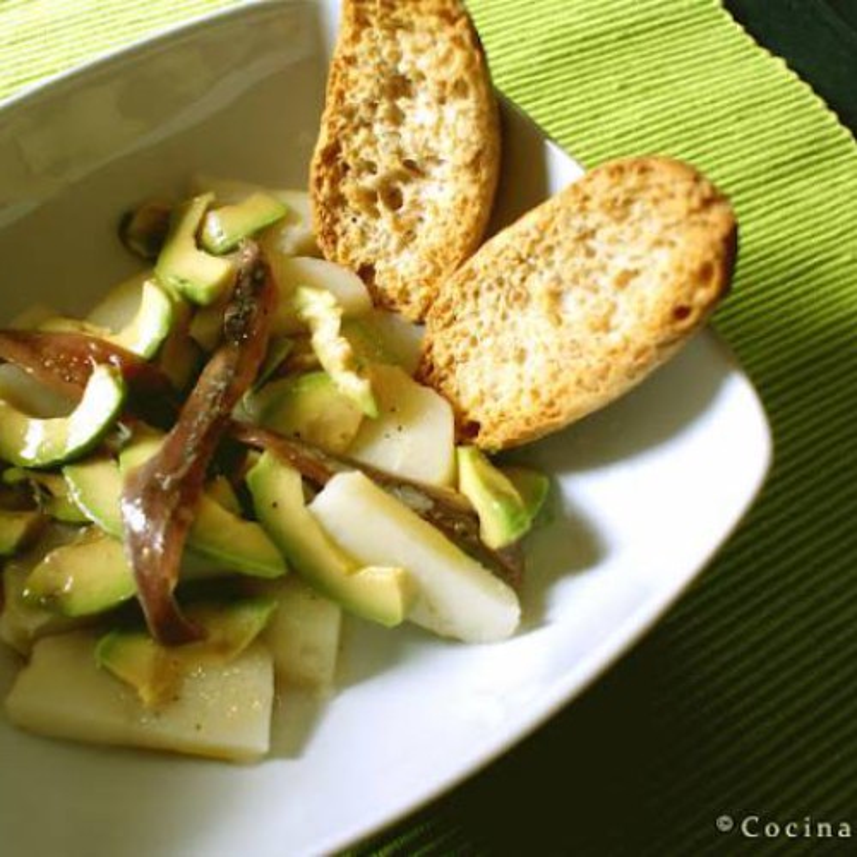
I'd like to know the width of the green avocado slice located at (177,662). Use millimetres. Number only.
13
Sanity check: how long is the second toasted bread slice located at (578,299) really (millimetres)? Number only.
78
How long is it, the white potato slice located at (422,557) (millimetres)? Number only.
52
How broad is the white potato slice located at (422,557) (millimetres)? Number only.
20
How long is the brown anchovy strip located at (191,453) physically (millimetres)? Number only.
84
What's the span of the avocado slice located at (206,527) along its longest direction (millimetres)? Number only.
53
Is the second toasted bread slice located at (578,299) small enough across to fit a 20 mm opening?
nope
